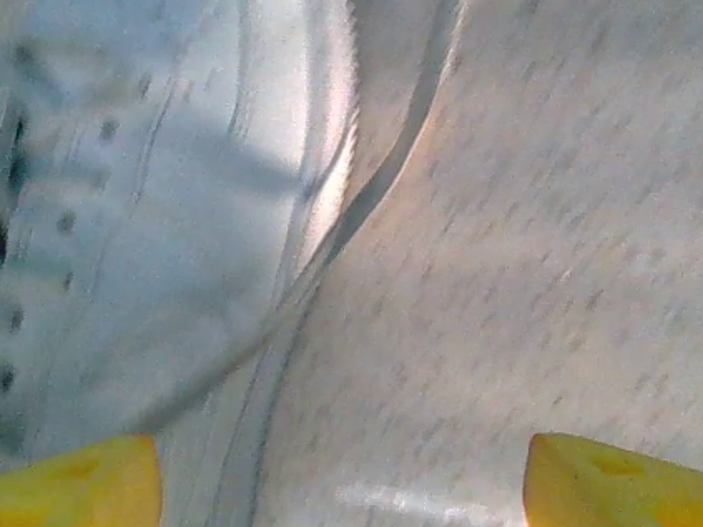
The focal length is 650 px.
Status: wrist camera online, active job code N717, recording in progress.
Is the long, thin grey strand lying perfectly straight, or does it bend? The strand bends in a curve.
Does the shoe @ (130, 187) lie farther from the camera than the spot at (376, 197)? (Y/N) N.
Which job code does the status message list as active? The active job code is N717.
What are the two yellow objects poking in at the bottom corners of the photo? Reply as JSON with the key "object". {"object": "gripper fingers"}
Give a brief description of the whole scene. A close, slightly blurry view shows a pale bluish-white item with a ridged edge on the left, resting against a light, speckled surface. A thin grey strand curves across the item's edge, and two yellow gripper fingers show at the bottom corners.
